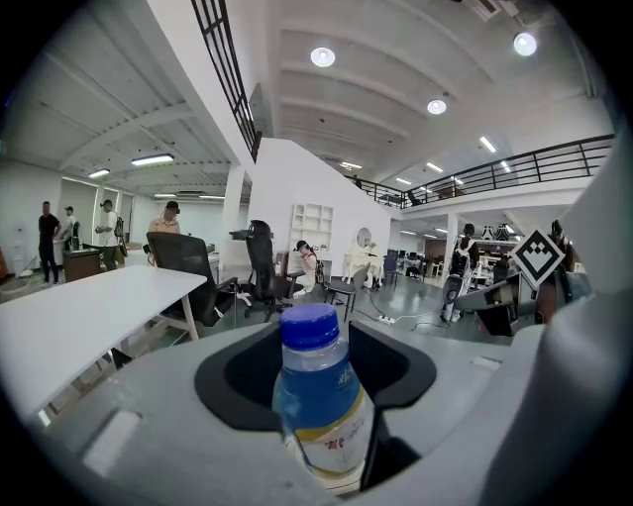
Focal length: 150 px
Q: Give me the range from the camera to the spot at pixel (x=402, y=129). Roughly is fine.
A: The spot at pixel (x=402, y=129) sits 4.8 metres from the camera.
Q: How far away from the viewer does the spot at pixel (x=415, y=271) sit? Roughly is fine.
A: The z-distance from the camera to the spot at pixel (x=415, y=271) is 6.0 metres.
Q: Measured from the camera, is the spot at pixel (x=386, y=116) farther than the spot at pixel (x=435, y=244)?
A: No.
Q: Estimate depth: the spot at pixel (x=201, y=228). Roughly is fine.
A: Seen from the camera, the spot at pixel (x=201, y=228) lies at a depth of 4.9 metres.
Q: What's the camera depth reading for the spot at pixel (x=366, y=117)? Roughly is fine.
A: Looking through the camera, the spot at pixel (x=366, y=117) is about 4.6 metres away.
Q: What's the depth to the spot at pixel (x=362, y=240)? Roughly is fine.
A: The spot at pixel (x=362, y=240) appears at a camera distance of 4.2 metres.
